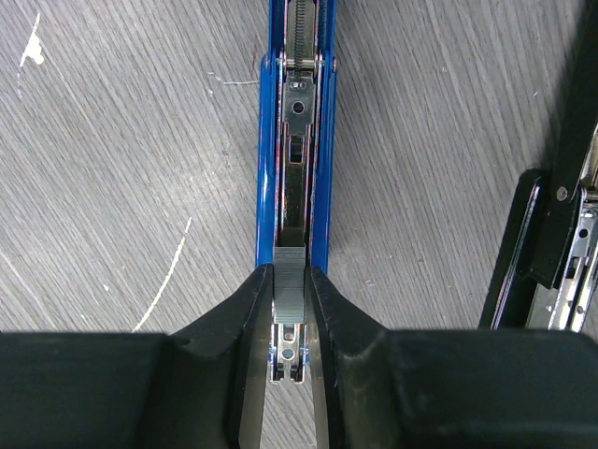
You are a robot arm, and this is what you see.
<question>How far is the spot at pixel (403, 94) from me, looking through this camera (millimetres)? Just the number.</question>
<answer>159</answer>
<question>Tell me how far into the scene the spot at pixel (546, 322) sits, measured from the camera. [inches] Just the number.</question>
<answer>6.5</answer>
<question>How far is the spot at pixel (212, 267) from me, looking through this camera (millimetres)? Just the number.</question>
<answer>185</answer>
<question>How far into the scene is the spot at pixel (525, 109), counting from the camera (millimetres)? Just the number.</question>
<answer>161</answer>
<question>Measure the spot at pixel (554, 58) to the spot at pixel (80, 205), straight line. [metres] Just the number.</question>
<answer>0.223</answer>
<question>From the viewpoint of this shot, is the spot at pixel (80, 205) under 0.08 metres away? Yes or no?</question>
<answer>No.</answer>
